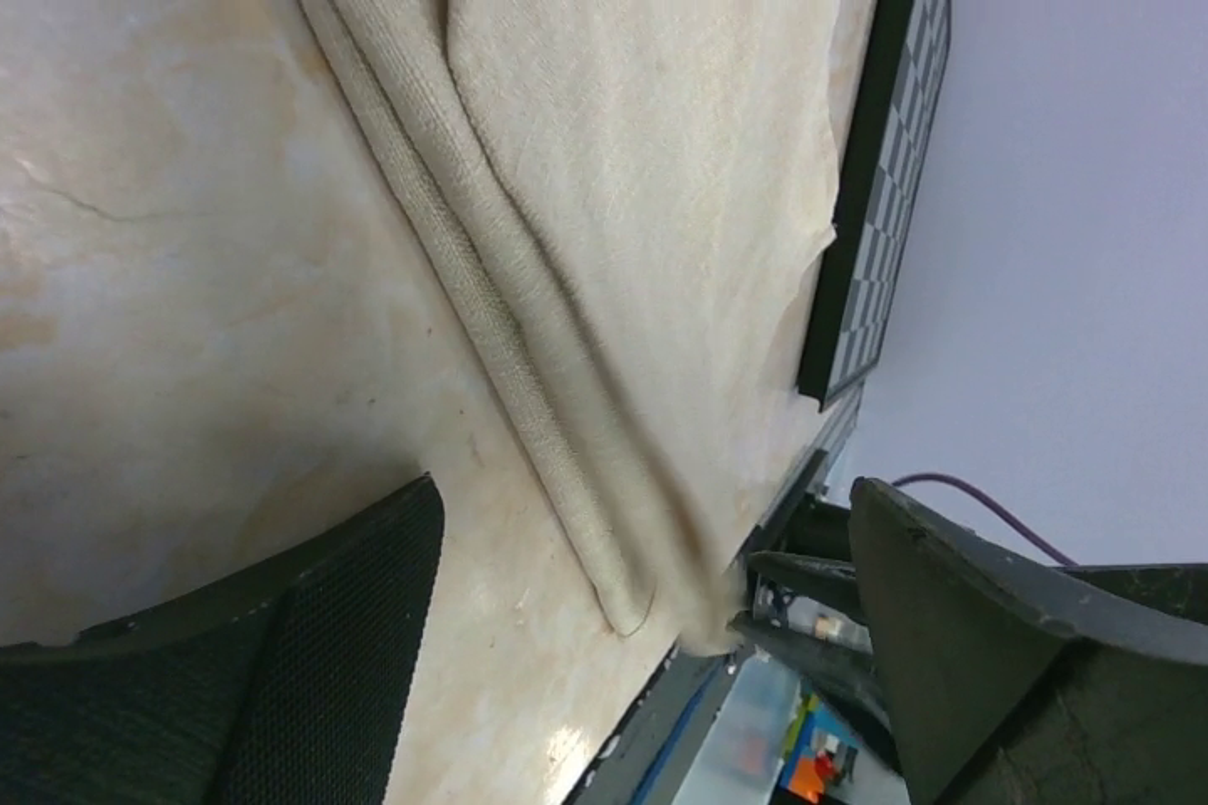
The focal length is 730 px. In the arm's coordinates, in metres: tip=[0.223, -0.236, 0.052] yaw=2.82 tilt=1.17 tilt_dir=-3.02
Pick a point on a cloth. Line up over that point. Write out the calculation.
Cloth: pixel (596, 133)
Going straight down, the gripper lands at: (479, 452)
Gap right in the picture ≈ 0.043 m
Gap up in the picture ≈ 0.065 m
Picture right, in the arm's axes = (cos(yaw), sin(yaw)) = (cos(2.82), sin(2.82)) = (-0.949, 0.316)
Picture up, in the arm's axes = (-sin(yaw), cos(yaw)) = (-0.316, -0.949)
Move = gap right × picture right + gap up × picture up = 0.043 × (-0.949, 0.316) + 0.065 × (-0.316, -0.949) = (-0.061, -0.048) m
Goal = tip + move = (0.223, -0.236) + (-0.061, -0.048) = (0.162, -0.284) m
Length of the move = √((-0.061)² + (-0.048)²) = 0.078 m
Already lined up (within 0.02 m)? 0.078 ≥ 0.02, so no
